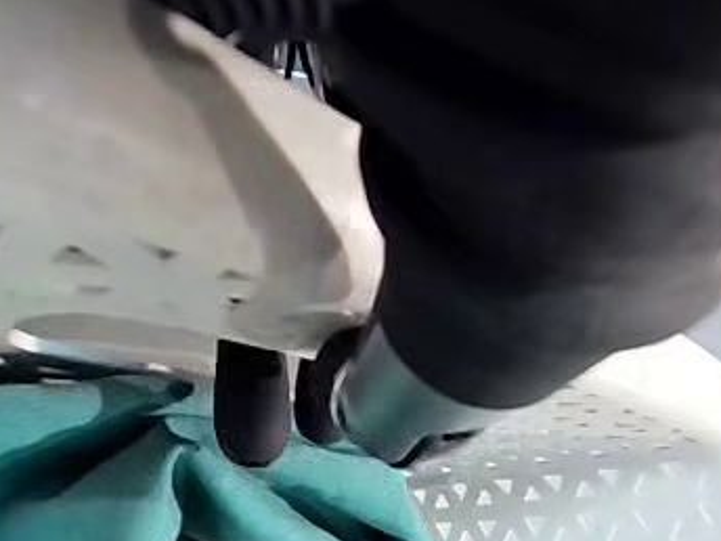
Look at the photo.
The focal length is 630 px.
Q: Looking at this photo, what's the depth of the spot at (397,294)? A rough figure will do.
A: 6cm
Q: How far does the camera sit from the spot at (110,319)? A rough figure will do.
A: 9cm
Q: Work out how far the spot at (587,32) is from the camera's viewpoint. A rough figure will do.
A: 4cm
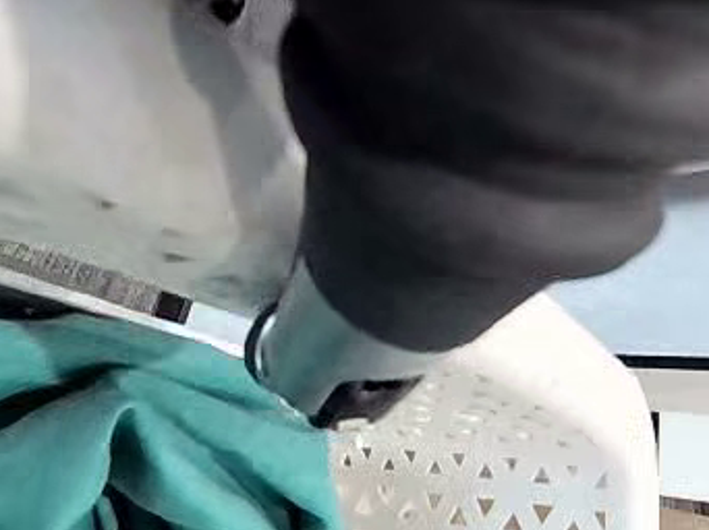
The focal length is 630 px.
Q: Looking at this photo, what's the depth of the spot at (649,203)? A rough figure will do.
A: 6cm
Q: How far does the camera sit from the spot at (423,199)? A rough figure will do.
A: 6cm
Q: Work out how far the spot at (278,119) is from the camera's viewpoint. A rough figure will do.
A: 8cm
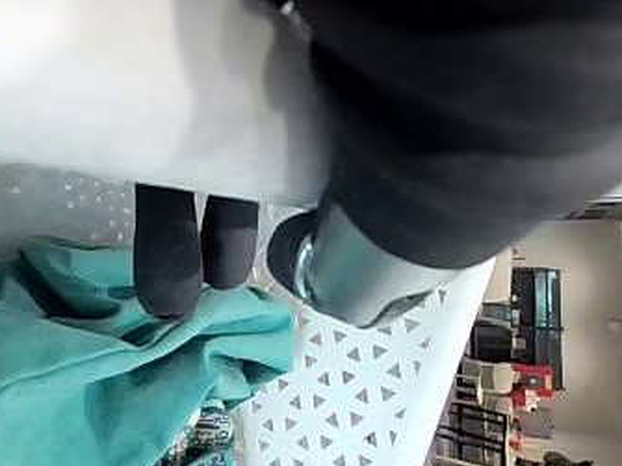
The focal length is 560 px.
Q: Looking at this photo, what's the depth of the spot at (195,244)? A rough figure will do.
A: 12cm
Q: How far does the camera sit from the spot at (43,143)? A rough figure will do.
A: 6cm
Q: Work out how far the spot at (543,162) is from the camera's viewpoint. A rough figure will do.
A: 6cm
